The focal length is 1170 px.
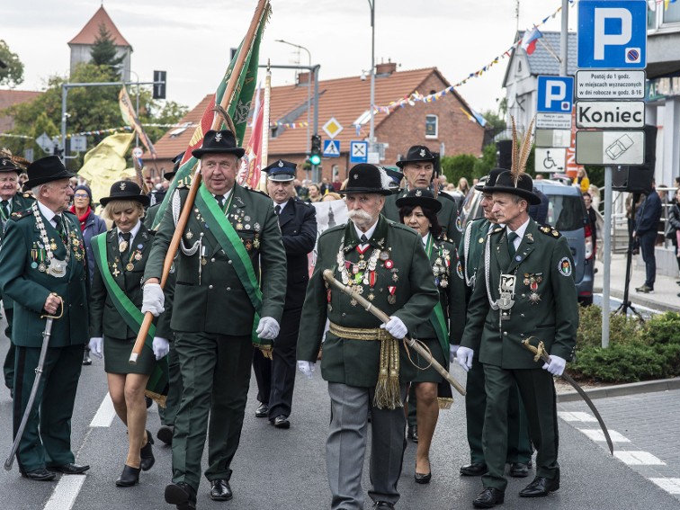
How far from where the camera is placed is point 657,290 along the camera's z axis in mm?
22044

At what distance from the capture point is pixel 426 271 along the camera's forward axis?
678 centimetres

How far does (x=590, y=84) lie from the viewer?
39.0 feet

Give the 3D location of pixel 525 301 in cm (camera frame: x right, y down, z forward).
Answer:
(116, 29, 730)

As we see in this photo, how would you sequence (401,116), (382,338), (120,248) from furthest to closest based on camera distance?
1. (401,116)
2. (120,248)
3. (382,338)

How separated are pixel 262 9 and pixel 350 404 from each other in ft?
9.52

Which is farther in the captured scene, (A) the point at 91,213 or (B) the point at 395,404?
(A) the point at 91,213

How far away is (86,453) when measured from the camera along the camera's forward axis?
8.38m

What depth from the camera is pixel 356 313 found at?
21.8ft

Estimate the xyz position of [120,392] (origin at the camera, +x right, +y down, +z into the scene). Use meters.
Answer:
(-1.43, 0.90, 7.60)

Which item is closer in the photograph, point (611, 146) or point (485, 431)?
point (485, 431)

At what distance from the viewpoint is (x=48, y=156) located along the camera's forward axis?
7.80 m

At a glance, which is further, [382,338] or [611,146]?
[611,146]

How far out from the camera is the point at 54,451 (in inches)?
305

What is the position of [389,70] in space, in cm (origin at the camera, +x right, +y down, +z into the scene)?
(326, -1203, 7630)

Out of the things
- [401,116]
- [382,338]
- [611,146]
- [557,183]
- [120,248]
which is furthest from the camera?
[401,116]

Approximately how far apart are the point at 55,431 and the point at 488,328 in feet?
9.64

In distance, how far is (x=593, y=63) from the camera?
38.8ft

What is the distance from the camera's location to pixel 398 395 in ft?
21.8

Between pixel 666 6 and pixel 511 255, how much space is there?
2046cm

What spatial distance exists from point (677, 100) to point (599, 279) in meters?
9.20

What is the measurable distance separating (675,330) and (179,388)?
20.4 ft

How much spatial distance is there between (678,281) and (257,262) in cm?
1770
